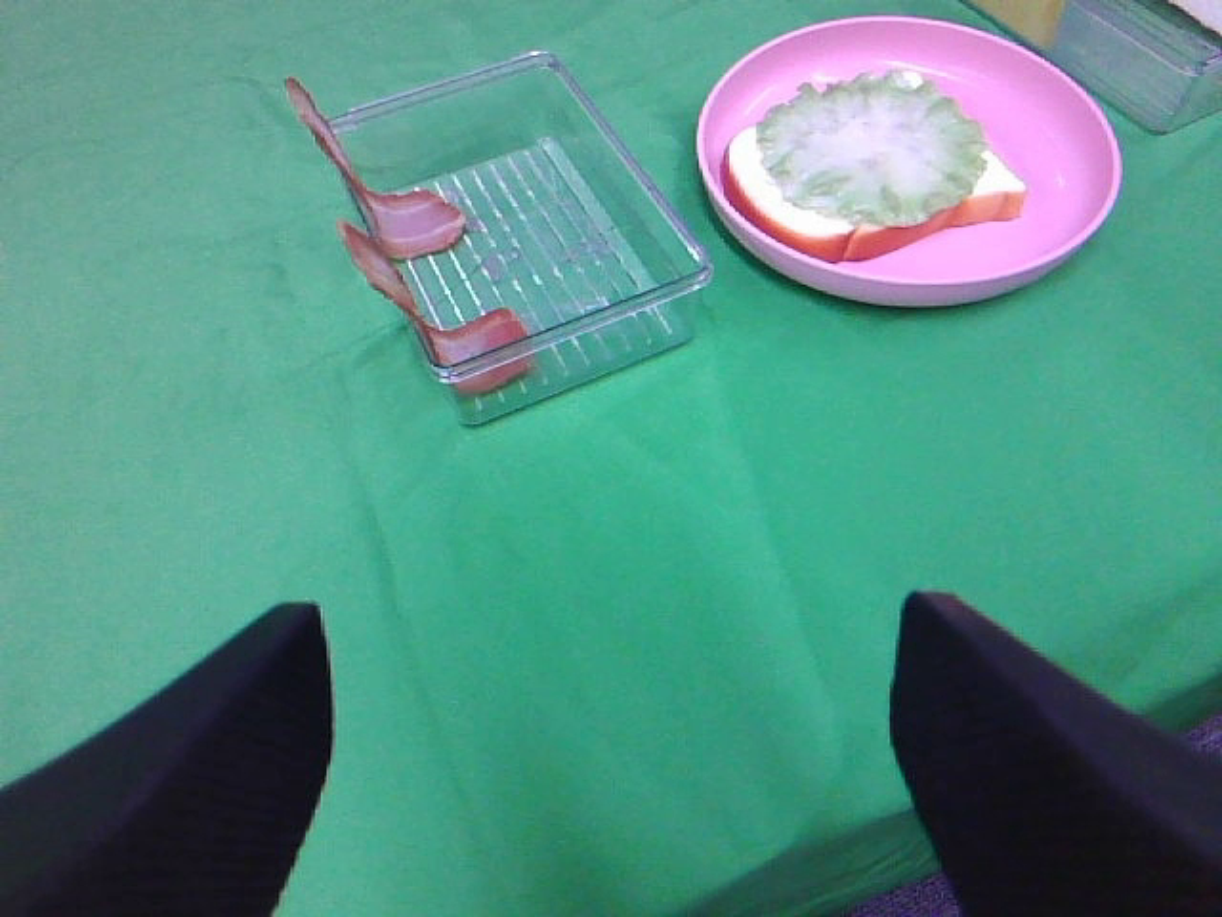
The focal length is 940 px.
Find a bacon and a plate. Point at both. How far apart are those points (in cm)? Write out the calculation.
Bacon: at (417, 224), depth ≈ 50.0 cm
Plate: at (1041, 123), depth ≈ 51.5 cm
Offset across the image ≈ 34.1 cm
Depth offset = 51.5 - 50.0 = 1.5 cm
Total distance = √(offset across the image² + depth offset²) = √(34.1² + 1.5²) = 34.1 cm
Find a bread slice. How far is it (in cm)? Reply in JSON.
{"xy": [825, 237], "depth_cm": 46.0}
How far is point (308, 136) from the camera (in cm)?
55.7
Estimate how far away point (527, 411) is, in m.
0.432
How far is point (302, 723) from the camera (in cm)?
10.9
